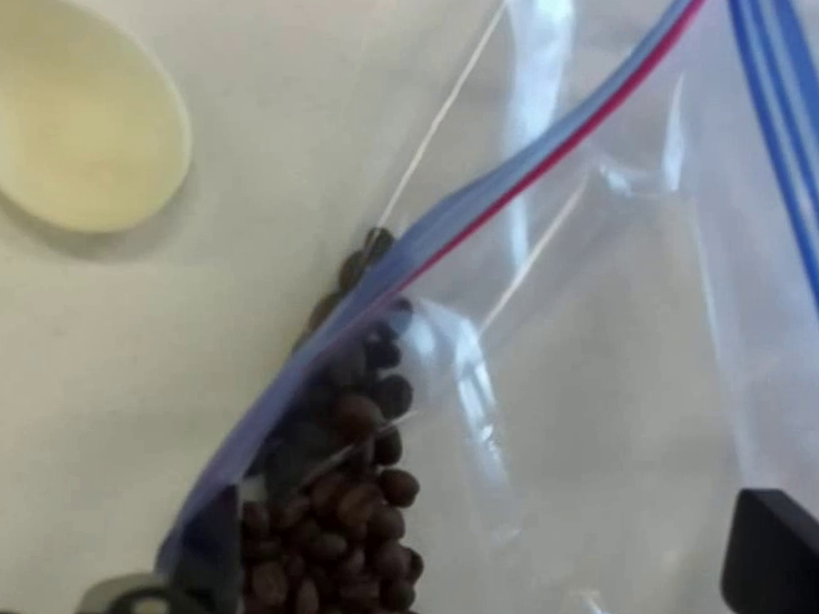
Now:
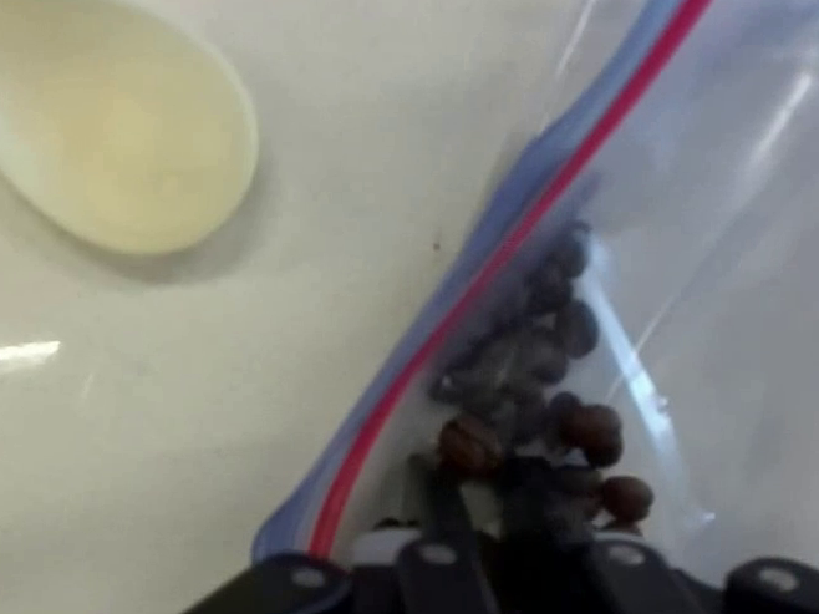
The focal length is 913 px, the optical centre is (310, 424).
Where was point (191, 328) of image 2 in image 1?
[104, 302]
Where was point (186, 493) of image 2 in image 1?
[82, 449]
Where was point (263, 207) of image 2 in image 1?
[180, 205]
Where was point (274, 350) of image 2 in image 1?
[175, 330]
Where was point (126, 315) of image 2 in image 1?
[48, 283]
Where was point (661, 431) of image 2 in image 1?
[478, 434]
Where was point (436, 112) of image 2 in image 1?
[331, 148]
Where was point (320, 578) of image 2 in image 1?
on the gripper
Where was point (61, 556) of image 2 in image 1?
out of view
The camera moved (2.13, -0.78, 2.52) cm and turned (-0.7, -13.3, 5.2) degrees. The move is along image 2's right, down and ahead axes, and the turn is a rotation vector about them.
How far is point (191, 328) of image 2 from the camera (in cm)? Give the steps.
In image 1: (104, 302)
Lens distortion: small
With the camera's turn undone = (104, 302) rotated by (0.7, 13.3, -5.2) degrees = (309, 303)
Disparity in x = 309 − 191 = 118 px
Pixels from centre = 309 − 310 = -1 px
Depth = (focal length × move right − pixels from centre × move ahead) / disparity = (913 × 2.13 − (-1) × 2.52) / 118 = (1944.69 − (-2.52)) / 118 = 1947.21 / 118 = 16.5 cm
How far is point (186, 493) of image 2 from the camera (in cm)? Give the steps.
In image 1: (82, 449)
Lens distortion: small
With the camera's turn undone = (82, 449) rotated by (0.7, 13.3, -5.2) degrees = (301, 448)
Disparity in x = 301 − 186 = 115 px
Pixels from centre = 301 − 310 = -9 px
Depth = (focal length × move right − pixels from centre × move ahead) / disparity = (913 × 2.13 − (-9) × 2.52) / 115 = (1944.69 − (-22.68)) / 115 = 1967.37 / 115 = 17.1 cm
